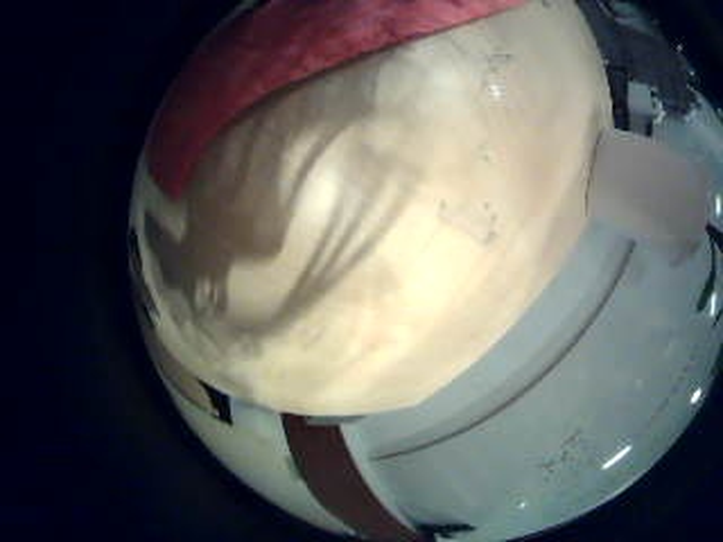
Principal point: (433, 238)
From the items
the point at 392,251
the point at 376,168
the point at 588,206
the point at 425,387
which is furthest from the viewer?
the point at 425,387

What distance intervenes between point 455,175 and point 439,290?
3.15 inches

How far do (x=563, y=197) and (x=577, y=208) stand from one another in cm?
8.1

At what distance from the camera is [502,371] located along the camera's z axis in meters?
0.571

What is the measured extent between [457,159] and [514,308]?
24.4cm

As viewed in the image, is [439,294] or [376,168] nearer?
[376,168]

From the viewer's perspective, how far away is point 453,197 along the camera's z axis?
90 mm

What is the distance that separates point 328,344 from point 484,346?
0.266 metres

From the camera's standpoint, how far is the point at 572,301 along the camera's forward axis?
53.8 cm

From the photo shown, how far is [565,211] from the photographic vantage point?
184 millimetres

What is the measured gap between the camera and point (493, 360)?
0.614 meters

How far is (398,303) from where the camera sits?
0.351ft

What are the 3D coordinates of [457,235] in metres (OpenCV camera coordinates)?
(0.015, -0.002, 0.105)

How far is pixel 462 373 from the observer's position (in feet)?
2.147

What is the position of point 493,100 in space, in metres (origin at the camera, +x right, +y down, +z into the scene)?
(0.033, -0.076, 0.073)

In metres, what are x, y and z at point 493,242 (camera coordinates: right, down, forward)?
(0.046, 0.003, 0.128)

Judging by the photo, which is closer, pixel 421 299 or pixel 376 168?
pixel 376 168

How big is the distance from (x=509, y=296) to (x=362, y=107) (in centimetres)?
23.1

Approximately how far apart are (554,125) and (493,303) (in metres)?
0.191

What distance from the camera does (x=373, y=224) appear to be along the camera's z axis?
2.97 inches

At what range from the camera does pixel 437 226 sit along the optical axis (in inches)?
3.71

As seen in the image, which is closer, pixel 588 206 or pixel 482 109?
pixel 482 109

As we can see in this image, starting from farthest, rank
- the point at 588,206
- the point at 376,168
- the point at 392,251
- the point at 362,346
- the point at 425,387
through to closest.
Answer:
the point at 425,387, the point at 588,206, the point at 362,346, the point at 392,251, the point at 376,168
